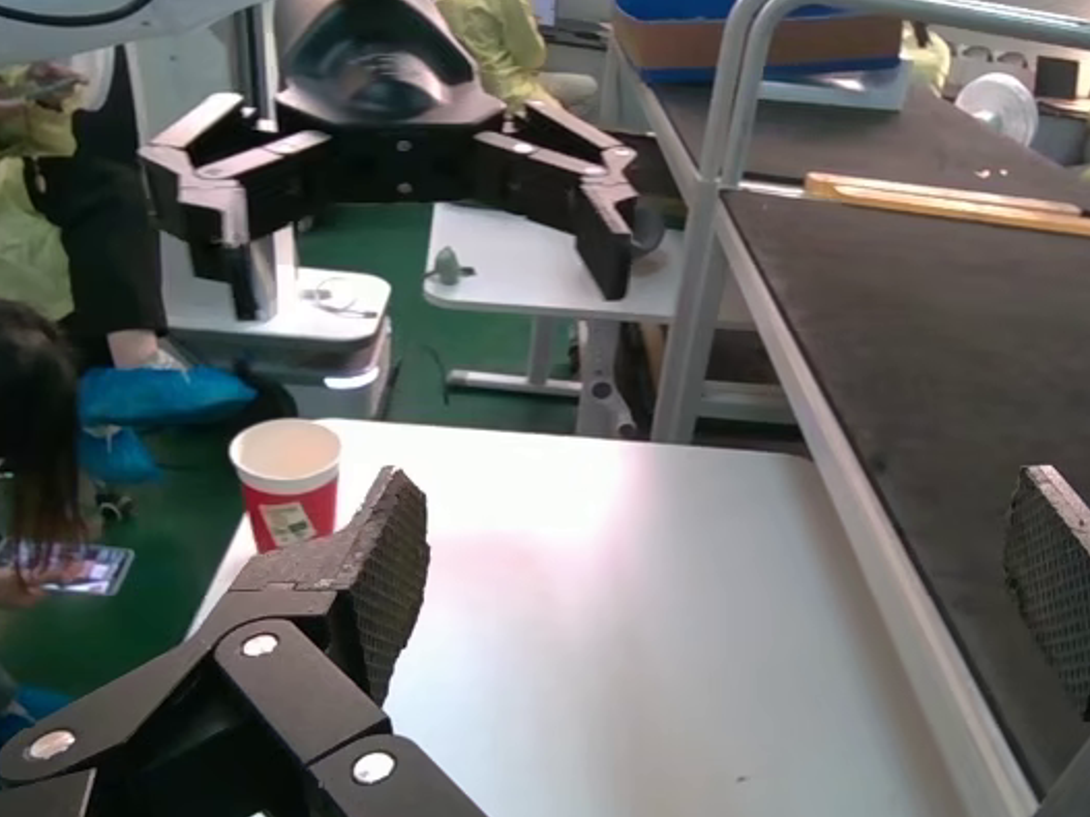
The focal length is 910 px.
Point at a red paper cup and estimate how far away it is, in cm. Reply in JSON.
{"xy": [284, 451], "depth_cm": 80.4}
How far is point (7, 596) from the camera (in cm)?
134.1
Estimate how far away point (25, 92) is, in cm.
187.6
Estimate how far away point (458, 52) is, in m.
0.359
